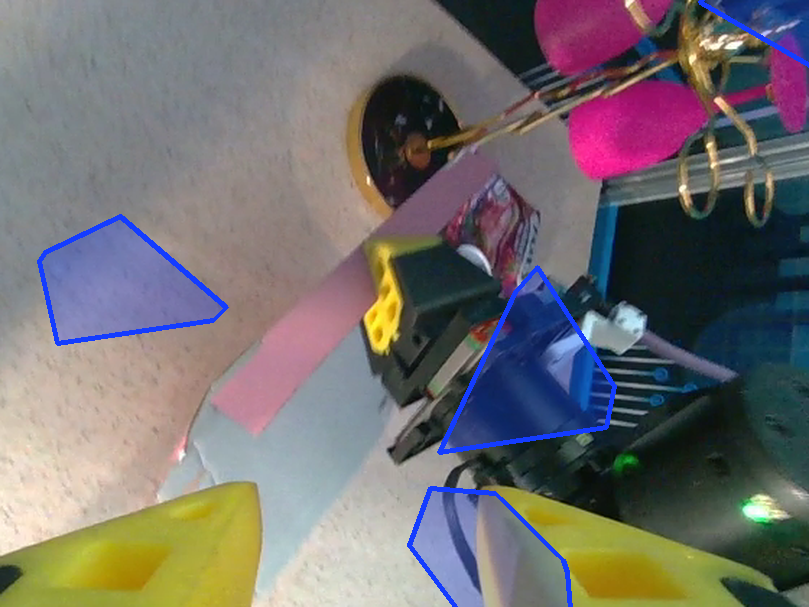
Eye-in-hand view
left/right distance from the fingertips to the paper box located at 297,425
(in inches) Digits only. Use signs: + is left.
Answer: 2.5
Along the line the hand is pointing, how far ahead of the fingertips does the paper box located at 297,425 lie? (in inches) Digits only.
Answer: 12.9
